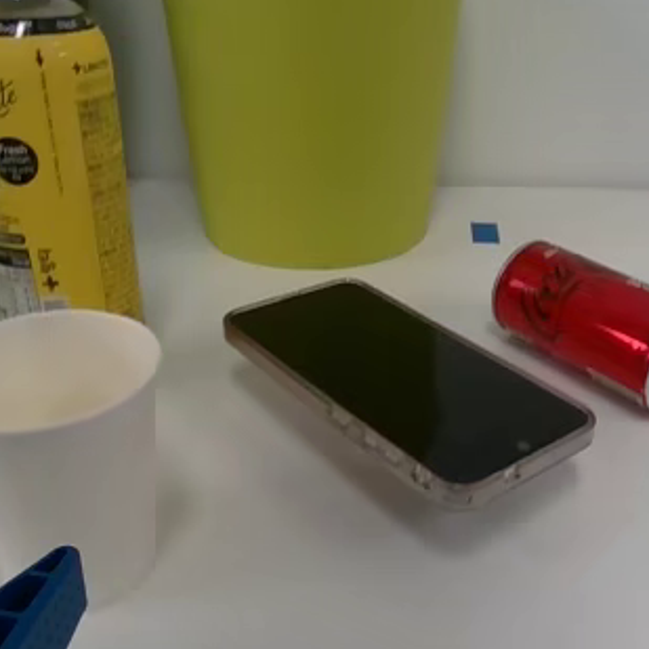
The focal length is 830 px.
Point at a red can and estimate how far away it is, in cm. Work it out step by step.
Position in the image: (608, 322)
Edges: (584, 375), (627, 275)
Apparent size = sqrt((627 - 584)^2 + (375 - 275)^2) = 109 px
True size ≈ 5.2 cm
Depth = focal length * true size / apparent size = 830 * 5.2 / 109 = 39.6 cm
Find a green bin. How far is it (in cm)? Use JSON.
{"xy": [307, 53], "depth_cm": 45.2}
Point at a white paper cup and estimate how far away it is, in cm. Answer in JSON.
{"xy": [45, 446], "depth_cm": 23.1}
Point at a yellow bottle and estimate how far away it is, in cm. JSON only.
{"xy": [40, 148], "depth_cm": 32.4}
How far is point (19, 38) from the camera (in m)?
0.308
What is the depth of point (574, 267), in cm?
40.6
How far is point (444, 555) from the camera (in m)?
0.303
